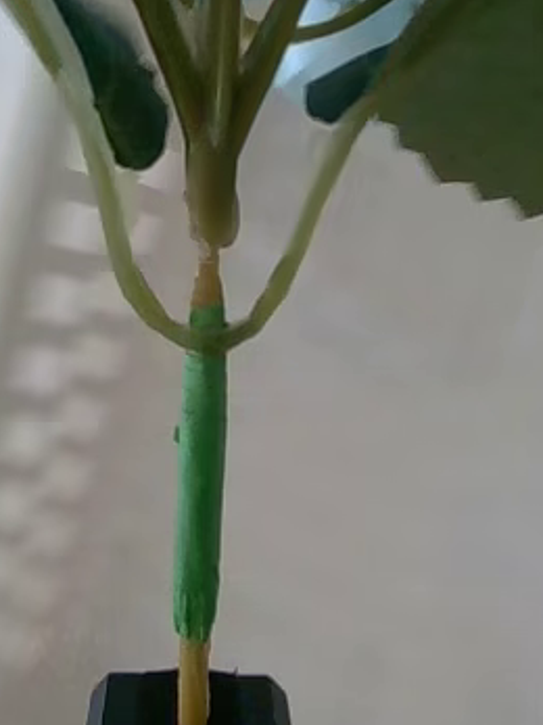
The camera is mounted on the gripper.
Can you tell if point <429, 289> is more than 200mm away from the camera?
Yes.
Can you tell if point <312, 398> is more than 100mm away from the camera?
Yes.
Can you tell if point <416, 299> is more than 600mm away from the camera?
No.
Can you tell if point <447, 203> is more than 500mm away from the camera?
No.
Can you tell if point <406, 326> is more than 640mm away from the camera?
No.
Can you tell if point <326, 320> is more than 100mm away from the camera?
Yes.
